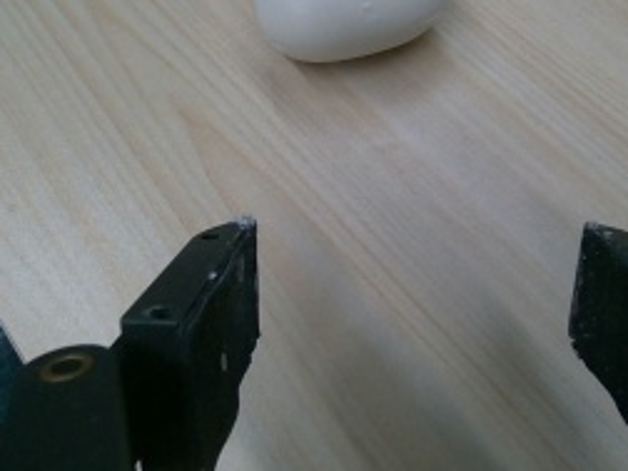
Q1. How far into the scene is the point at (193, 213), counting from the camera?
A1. 145 millimetres.

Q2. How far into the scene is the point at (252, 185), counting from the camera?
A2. 145 millimetres.

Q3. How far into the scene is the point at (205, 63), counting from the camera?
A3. 160 millimetres.

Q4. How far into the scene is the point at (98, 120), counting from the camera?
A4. 159 millimetres.

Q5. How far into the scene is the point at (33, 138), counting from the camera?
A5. 160 millimetres.

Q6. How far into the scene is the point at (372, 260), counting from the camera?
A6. 134 millimetres.

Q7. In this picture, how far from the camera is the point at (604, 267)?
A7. 84 millimetres.

